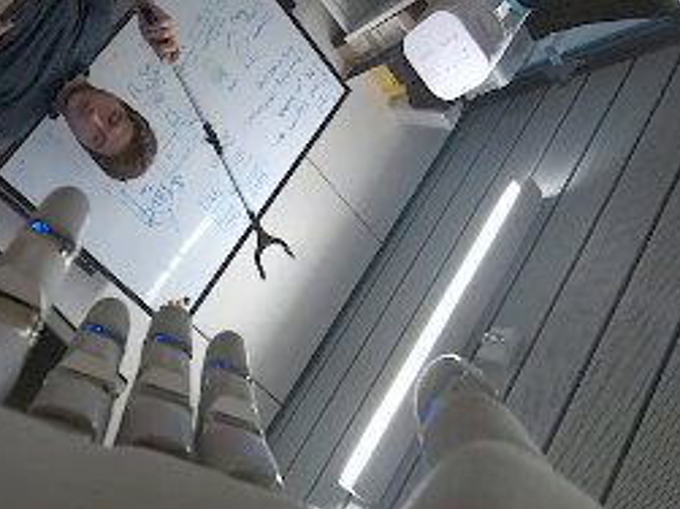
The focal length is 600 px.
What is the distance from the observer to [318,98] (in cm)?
237.3

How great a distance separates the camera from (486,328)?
210.9cm

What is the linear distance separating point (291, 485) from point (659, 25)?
2.10 m

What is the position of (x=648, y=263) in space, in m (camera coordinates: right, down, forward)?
(0.887, 0.036, 1.866)

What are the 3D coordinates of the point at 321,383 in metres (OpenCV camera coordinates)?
(-0.090, 0.512, 2.520)

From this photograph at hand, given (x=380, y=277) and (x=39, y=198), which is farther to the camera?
(x=380, y=277)

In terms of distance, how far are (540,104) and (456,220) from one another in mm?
621

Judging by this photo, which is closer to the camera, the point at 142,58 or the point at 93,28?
the point at 93,28

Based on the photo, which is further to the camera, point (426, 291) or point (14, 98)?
point (426, 291)

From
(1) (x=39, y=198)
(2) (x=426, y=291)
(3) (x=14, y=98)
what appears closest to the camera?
(3) (x=14, y=98)

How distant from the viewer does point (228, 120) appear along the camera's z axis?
85.79 inches

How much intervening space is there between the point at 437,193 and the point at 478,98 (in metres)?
0.59

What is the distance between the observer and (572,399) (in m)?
1.72

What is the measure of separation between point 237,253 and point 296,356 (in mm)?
607

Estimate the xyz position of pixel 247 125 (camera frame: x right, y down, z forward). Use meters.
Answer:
(-0.350, -0.430, 2.222)

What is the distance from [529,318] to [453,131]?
1.32 m

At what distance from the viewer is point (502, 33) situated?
2239 mm

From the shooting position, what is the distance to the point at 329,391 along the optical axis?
245.2 centimetres

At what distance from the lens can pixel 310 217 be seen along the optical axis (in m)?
2.66

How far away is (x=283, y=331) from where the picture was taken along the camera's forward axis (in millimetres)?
2599

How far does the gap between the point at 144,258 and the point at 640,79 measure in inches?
76.13

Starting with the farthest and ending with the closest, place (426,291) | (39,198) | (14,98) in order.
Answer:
(426,291)
(39,198)
(14,98)

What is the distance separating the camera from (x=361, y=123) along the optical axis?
2793 millimetres
